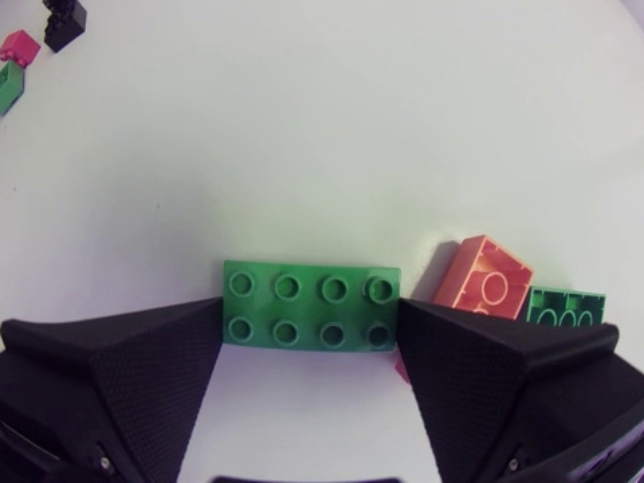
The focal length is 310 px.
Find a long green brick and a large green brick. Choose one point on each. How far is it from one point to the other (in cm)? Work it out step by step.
Long green brick: pixel (560, 307), depth ≈ 10.7 cm
Large green brick: pixel (301, 307), depth ≈ 11.2 cm
Offset across the image ≈ 12.2 cm
Depth offset = 11.2 - 10.7 = 0.5 cm
Straight-line distance = sqrt(offset across the image^2 + depth offset^2) = sqrt(12.2^2 + 0.5^2) = 12.2 cm
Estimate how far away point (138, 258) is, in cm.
12.5
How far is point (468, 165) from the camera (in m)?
0.132
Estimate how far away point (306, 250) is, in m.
0.126
